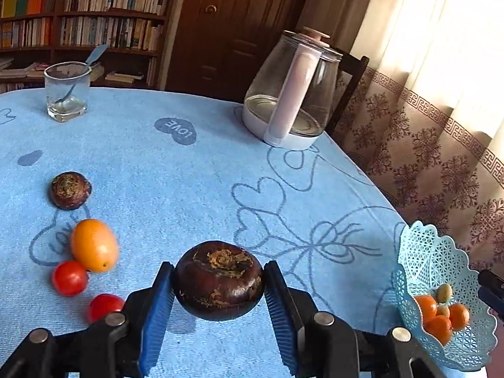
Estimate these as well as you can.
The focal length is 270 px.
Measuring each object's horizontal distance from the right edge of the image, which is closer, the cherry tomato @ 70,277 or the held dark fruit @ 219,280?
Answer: The held dark fruit.
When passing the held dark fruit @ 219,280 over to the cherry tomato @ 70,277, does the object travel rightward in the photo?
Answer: No.
